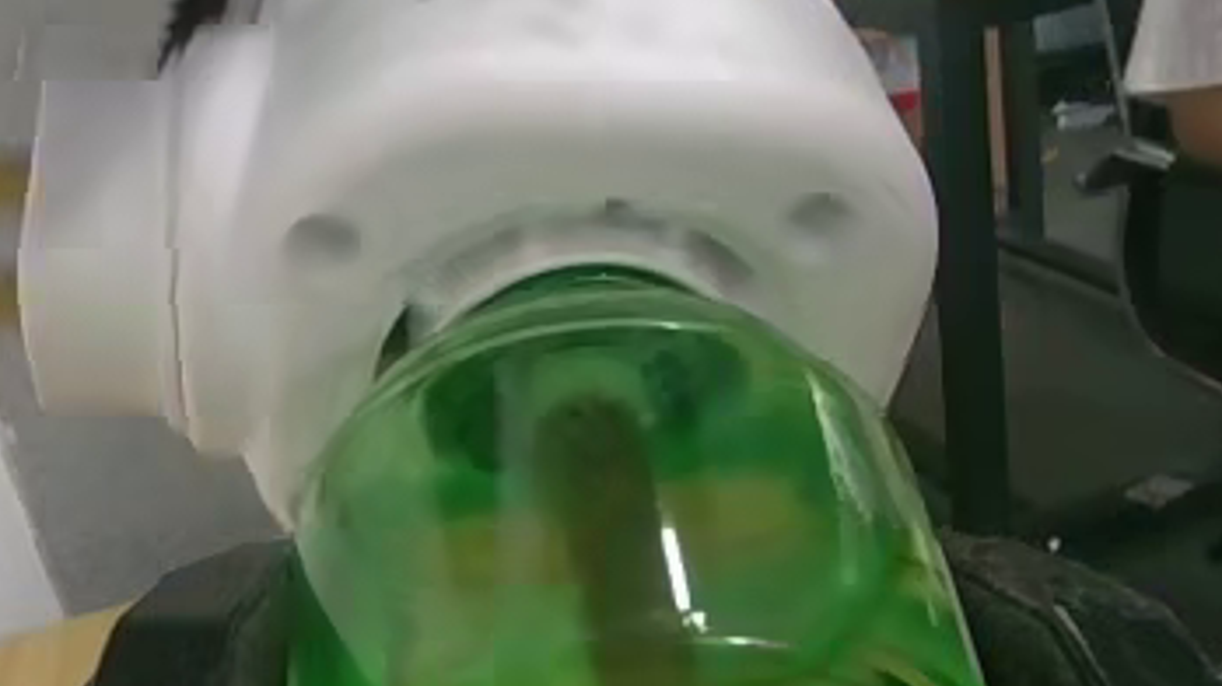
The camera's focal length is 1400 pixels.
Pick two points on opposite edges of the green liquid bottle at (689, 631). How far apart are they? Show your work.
Actual span ≈ 3.7 cm
Opposite edges: (299, 631), (964, 631)
Span in pixels = 964 − 299 = 665 px
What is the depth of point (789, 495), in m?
0.076
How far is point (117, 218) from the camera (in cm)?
10.5
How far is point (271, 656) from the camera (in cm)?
8.0
